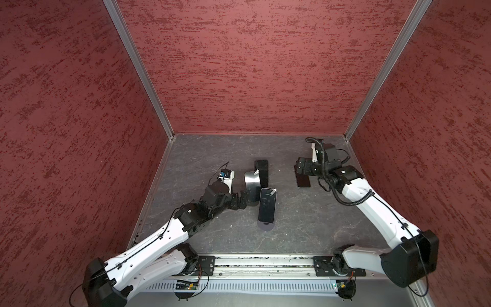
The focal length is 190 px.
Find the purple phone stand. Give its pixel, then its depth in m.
(266, 226), 0.860 m
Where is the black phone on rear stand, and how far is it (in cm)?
(263, 166), 93.8 cm
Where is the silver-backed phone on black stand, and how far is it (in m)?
(252, 181), 0.891 m
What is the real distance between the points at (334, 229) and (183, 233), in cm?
68.7
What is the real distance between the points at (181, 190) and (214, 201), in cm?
49.2
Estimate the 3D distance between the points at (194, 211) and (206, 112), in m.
0.722
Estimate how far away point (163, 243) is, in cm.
47.1
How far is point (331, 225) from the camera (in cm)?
87.0
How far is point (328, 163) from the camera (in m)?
0.602
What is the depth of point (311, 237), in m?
0.836
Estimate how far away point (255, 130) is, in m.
1.251
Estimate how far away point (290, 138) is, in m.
1.226
